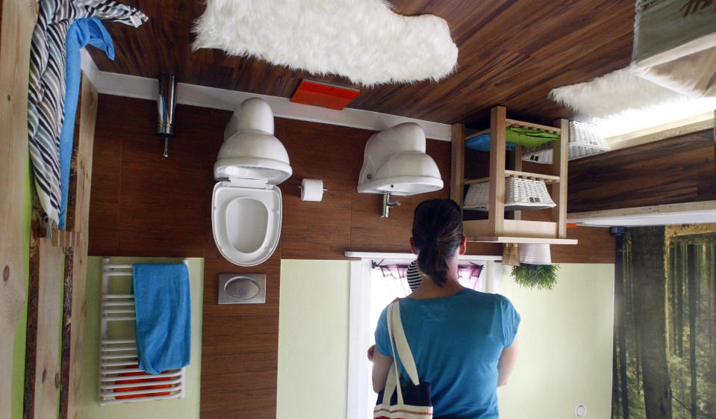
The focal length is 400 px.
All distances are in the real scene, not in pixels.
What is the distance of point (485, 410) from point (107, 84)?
6.72 feet

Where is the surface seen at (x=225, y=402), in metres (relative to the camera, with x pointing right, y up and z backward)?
(-0.65, -0.95, -1.99)

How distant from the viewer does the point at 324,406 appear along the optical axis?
2.19 meters

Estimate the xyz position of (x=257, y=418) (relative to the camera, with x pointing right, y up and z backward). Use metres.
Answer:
(-0.51, -1.06, -2.05)

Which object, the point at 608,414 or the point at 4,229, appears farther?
the point at 608,414

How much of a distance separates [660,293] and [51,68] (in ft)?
11.4

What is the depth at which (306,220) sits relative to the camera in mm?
2170

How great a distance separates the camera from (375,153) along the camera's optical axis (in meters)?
2.14

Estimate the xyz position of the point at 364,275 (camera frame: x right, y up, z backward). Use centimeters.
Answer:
(4, -37, -231)

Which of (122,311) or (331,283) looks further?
(331,283)

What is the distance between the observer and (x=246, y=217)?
1.92 m

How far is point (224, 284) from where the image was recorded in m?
2.00

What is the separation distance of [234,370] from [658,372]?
9.09 ft

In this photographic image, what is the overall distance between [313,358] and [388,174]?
106 centimetres

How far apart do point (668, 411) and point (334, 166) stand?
2733 millimetres

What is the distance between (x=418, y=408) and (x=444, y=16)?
125 centimetres

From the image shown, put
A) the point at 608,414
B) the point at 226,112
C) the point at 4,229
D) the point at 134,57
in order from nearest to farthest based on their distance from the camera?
the point at 4,229 < the point at 134,57 < the point at 226,112 < the point at 608,414

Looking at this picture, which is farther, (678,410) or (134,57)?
(678,410)

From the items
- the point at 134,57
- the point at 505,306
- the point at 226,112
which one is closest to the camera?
the point at 505,306

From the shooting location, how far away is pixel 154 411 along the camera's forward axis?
1.90 m

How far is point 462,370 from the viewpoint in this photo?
122cm

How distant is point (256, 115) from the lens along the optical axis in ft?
5.64

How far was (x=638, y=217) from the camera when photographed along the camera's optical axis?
248 centimetres
